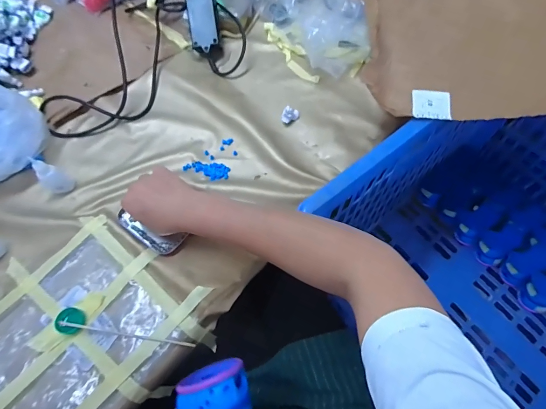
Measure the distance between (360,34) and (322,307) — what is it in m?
0.500

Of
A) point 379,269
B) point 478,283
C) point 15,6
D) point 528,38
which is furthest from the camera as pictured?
point 478,283

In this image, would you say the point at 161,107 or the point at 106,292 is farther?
the point at 161,107

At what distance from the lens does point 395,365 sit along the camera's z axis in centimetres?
22.5

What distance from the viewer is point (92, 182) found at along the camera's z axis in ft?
1.780

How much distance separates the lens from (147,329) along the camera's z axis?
44.0 cm

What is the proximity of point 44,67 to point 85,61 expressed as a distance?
90mm

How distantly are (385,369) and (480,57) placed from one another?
0.566 meters

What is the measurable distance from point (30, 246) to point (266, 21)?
58.6 cm

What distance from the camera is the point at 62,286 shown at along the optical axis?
1.546 ft

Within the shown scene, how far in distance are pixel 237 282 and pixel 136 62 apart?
0.424 meters

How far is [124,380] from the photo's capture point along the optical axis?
0.418 meters

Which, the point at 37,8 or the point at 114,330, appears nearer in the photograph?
the point at 114,330

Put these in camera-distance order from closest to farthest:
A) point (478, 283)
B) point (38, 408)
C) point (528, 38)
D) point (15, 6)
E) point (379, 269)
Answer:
1. point (379, 269)
2. point (38, 408)
3. point (528, 38)
4. point (15, 6)
5. point (478, 283)

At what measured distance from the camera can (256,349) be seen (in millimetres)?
524

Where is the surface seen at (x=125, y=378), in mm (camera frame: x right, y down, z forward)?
(-177, 212, 419)

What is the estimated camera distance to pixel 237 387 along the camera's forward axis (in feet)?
1.181

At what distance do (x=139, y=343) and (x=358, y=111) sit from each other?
1.618 feet

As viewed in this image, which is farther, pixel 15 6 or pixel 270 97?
pixel 15 6

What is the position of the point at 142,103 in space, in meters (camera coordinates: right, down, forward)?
(-0.227, -0.177, 0.603)

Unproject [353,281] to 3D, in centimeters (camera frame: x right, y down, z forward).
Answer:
(7.5, 7.1, 30.9)

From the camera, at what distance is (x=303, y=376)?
0.494m

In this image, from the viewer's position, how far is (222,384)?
0.358m
